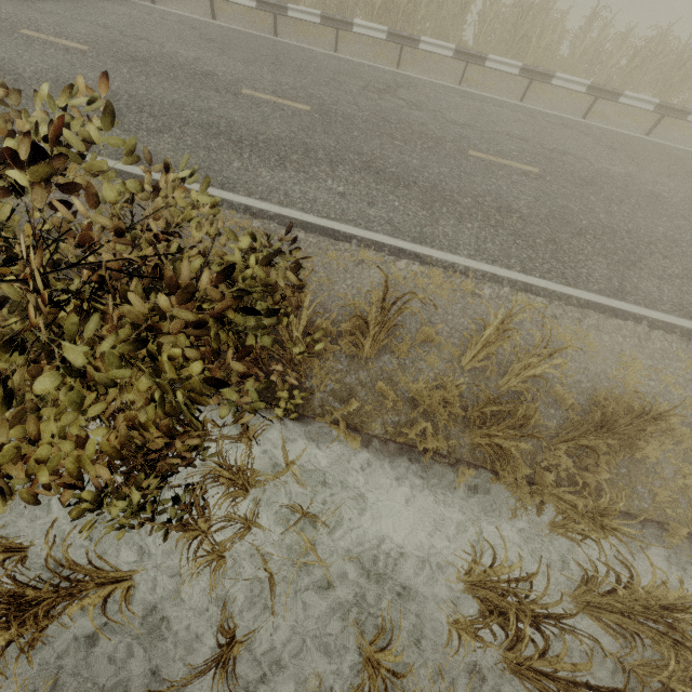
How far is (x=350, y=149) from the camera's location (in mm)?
8000

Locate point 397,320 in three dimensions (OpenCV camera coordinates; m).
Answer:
(0.91, -0.45, 6.10)

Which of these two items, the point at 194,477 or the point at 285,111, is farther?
the point at 285,111

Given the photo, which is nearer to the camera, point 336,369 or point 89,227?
point 89,227

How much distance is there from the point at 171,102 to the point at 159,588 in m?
9.61

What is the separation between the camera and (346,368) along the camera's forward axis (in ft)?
18.1

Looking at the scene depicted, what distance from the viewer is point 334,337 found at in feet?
18.9

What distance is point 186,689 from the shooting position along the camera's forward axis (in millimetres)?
3758

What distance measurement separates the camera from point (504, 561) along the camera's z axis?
369 cm

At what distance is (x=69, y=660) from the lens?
376cm

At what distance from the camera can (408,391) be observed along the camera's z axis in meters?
5.27

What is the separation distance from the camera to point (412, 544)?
477 cm

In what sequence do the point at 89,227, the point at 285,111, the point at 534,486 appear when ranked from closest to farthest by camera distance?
the point at 89,227 → the point at 534,486 → the point at 285,111

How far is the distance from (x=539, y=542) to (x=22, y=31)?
15790mm

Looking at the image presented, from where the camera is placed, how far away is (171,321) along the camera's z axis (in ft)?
8.26

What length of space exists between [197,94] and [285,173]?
345 cm

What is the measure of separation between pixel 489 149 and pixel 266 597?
33.7ft

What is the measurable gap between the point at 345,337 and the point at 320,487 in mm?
2191

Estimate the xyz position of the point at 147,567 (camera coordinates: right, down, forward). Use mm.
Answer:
(-2448, 2728, 4270)

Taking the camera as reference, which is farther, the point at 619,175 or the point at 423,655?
the point at 619,175

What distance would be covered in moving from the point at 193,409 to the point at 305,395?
6.74 ft

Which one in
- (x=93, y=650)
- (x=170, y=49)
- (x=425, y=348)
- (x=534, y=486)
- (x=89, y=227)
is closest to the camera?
(x=89, y=227)

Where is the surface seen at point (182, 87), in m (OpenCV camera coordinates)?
(-3.98, -6.29, 8.41)
